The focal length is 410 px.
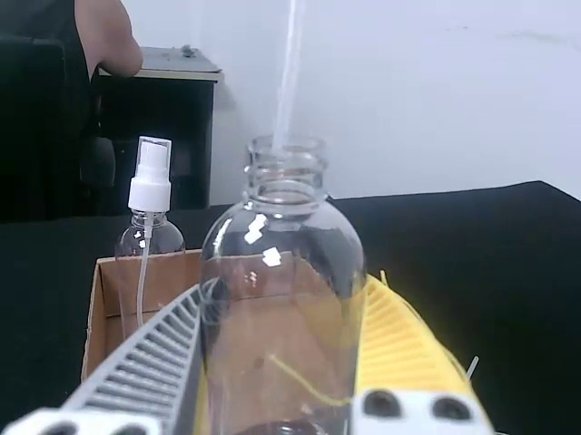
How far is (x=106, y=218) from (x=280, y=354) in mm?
418

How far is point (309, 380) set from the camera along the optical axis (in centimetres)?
10.3

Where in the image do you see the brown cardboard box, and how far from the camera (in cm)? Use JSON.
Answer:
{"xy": [103, 300], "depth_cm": 31.2}

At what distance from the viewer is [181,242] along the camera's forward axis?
271 mm

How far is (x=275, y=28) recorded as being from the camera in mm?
1606

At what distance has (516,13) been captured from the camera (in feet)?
2.34

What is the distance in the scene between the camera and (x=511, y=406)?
30.0 centimetres

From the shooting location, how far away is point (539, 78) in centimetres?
68.3

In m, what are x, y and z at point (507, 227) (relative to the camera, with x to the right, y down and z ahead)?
(0.296, 0.020, 0.538)

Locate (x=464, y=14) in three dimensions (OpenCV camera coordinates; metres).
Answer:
(0.364, -0.391, 0.818)

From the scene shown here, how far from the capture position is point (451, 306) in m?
0.39

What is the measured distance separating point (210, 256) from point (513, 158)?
77.4 centimetres

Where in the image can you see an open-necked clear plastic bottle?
(282, 300)

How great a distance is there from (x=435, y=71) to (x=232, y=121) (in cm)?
106.5

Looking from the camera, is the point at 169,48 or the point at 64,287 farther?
the point at 169,48

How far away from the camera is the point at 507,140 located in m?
0.75

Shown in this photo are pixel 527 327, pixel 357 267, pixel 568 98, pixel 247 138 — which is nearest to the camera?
pixel 357 267

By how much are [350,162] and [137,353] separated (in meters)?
1.21

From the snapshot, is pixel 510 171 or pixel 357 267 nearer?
pixel 357 267
